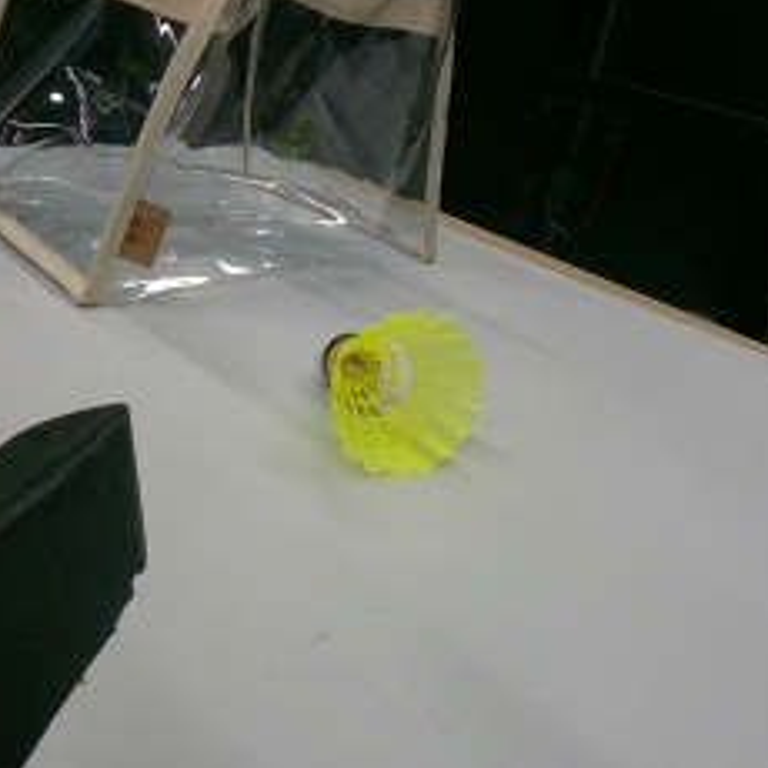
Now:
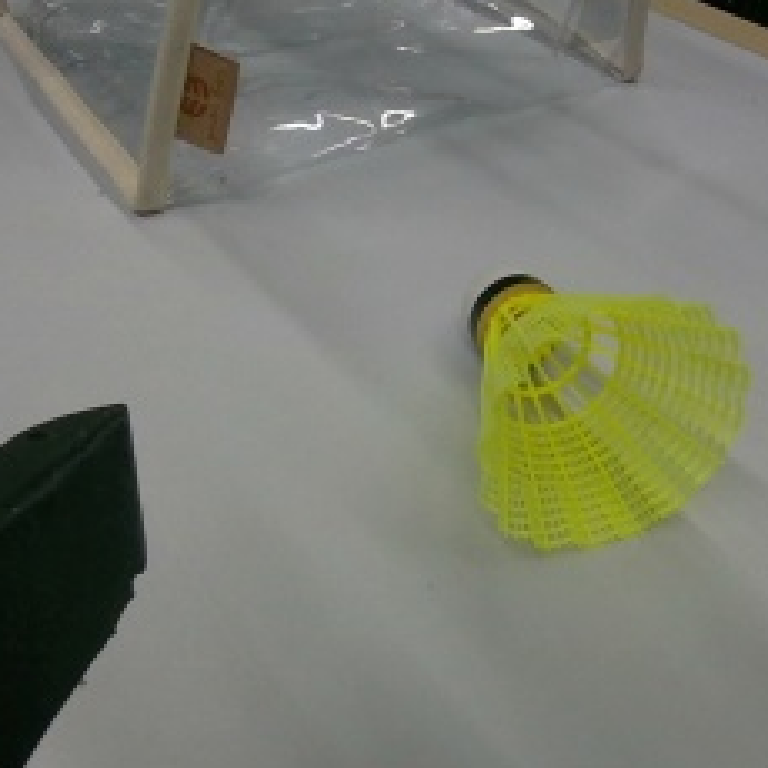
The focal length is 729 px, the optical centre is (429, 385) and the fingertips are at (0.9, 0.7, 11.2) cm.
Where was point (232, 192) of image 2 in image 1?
[148, 298]
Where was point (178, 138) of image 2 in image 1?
[119, 256]
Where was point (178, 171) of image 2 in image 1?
[115, 280]
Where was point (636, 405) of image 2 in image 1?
[423, 401]
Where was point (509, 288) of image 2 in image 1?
[343, 339]
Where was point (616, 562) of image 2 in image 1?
[418, 484]
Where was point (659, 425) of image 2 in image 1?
[436, 408]
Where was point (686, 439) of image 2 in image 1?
[452, 414]
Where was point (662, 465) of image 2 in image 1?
[440, 432]
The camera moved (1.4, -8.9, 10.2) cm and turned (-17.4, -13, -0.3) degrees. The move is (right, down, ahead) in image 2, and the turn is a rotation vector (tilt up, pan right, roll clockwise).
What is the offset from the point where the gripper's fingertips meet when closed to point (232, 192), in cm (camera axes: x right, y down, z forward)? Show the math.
Same point in image 1: (148, 298)
Lens distortion: small
With the camera's turn undone = (148, 298) rotated by (17.4, 13, 0.3) degrees = (312, 69)
Disparity in y = 69 - 192 = -123 px
Pixels from centre = 69 - 385 = -316 px
Depth = (focal length × move down - pixels from centre × move ahead) / disparity = (729 × (-8.9) - (-316) × 10.2) / (-123) = (-6488.1 - (-3223.2)) / (-123) = -3264.9 / (-123) = 26.5 cm
Right of the camera = (x - centre x) × depth / focal length = (232 - 429) × 26.5 / 729 = -7.2 cm
Down from the camera = (y - centre y) × depth / focal length = (192 - 385) × 26.5 / 729 = -7.0 cm
From the fingertips = (right, down, depth) - fingertips = (-7.2, -7.0, 26.5) - (0.9, 0.7, 11.2) = (-8.1, -7.7, 15.3) cm
Between the fingers? no
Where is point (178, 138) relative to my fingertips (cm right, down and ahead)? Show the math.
Same point in image 1: (119, 256)
Lens distortion: small
With the camera's turn undone = (119, 256) rotated by (17.4, 13, 0.3) degrees = (281, 23)
Disparity in y = 23 - 138 = -115 px
Pixels from centre = 23 - 385 = -362 px
Depth = (focal length × move down - pixels from centre × move ahead) / disparity = (729 × (-8.9) - (-362) × 10.2) / (-115) = (-6488.1 - (-3692.4)) / (-115) = -2795.7 / (-115) = 24.3 cm
Right of the camera = (x - centre x) × depth / focal length = (178 - 429) × 24.3 / 729 = -8.4 cm
Down from the camera = (y - centre y) × depth / focal length = (138 - 385) × 24.3 / 729 = -8.2 cm
From the fingertips = (right, down, depth) - fingertips = (-8.4, -8.2, 24.3) - (0.9, 0.7, 11.2) = (-9.3, -8.9, 13.1) cm
Between the fingers? no
